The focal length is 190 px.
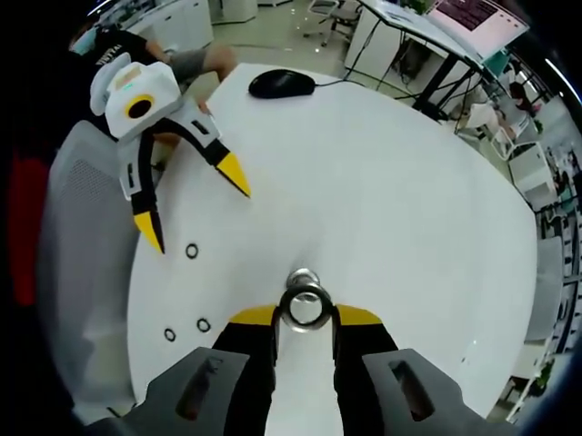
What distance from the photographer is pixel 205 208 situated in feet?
0.722

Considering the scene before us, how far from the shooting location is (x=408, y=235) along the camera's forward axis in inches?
9.28

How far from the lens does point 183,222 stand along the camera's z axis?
21.3cm

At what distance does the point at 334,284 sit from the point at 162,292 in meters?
0.218

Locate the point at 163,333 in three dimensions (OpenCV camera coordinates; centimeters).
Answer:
(-18.0, 14.9, 17.7)

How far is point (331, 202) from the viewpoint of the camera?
0.773 feet

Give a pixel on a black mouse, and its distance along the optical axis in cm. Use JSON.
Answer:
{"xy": [283, 83], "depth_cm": 24.7}

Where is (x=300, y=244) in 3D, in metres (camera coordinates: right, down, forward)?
(0.003, 0.026, 0.221)

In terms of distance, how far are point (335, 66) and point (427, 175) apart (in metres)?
1.767

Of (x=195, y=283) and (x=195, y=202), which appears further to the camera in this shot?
(x=195, y=202)

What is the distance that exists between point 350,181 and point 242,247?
0.525 feet

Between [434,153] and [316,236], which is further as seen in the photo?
[434,153]

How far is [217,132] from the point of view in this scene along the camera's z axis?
168mm

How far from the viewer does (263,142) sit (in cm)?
24.7

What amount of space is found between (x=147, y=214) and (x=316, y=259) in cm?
19.0

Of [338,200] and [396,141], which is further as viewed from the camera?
[396,141]

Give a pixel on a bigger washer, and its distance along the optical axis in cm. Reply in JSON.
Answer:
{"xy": [191, 250], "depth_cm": 20.7}

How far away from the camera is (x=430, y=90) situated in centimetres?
43.6

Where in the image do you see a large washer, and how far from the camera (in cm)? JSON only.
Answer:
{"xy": [304, 308], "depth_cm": 20.4}

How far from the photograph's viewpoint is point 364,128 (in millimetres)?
269
